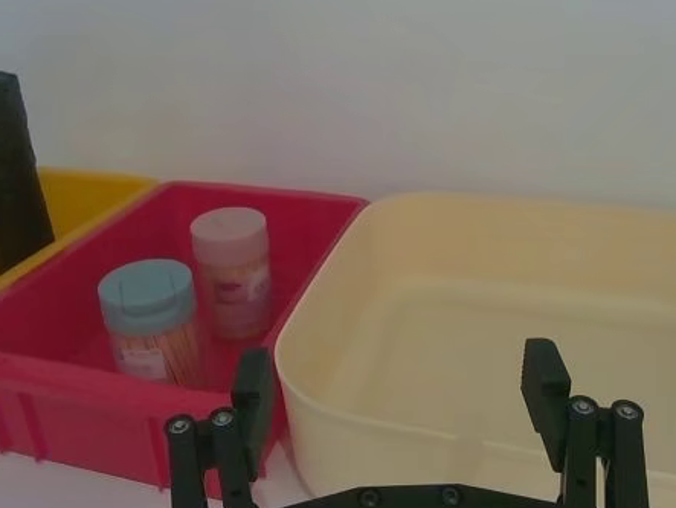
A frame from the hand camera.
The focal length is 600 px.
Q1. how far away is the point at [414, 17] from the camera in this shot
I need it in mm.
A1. 460mm

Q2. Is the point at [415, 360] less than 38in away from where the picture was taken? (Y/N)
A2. Y

